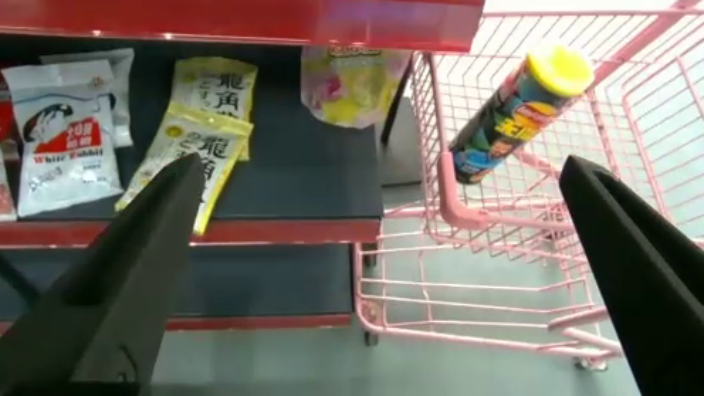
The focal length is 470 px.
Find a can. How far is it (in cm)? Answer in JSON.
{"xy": [550, 80], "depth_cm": 46.1}
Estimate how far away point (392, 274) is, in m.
1.19
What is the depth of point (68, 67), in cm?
67.8
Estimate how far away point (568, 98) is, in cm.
46.7
